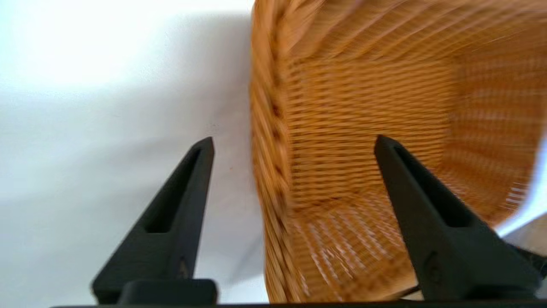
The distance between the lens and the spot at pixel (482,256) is 69 mm.
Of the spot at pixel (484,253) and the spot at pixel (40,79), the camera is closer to the spot at pixel (484,253).
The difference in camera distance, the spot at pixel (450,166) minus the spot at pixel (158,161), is 117 mm.
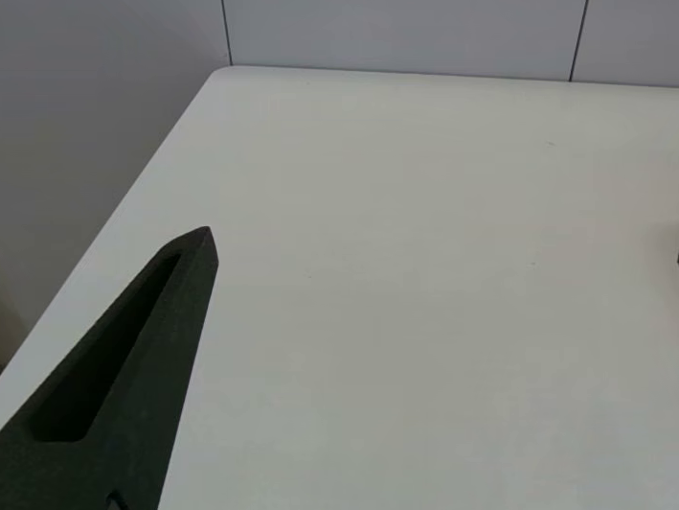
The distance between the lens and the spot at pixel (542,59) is 665 mm.
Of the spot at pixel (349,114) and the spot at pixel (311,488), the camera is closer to the spot at pixel (311,488).
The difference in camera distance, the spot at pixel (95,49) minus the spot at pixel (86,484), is 652 mm.
